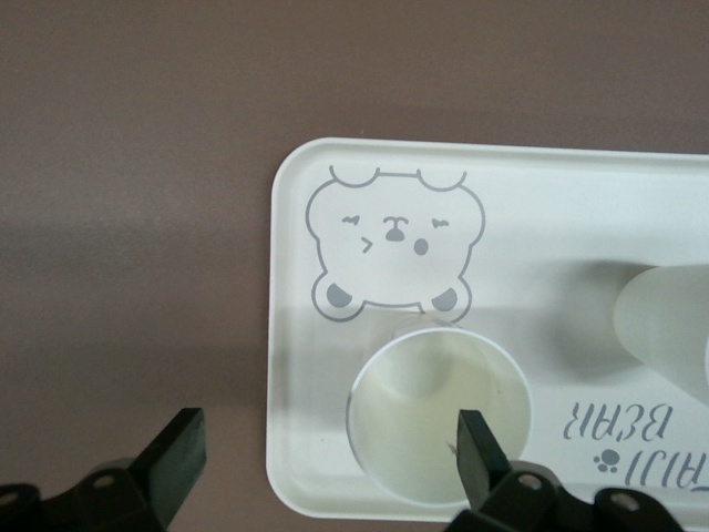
Prompt: When the tray @ (533, 212) is dragged toward the photo's centre, which side of it leads, left or right?
Response: left

Prompt: From the camera's view, to sweep the free cup @ (665, 326) away from the gripper, do you sweep to the left?
Response: no

Prompt: If the gripper moves left in the camera's view, relative to the free cup @ (665, 326) is it heading toward it or away from it?
Response: away from it

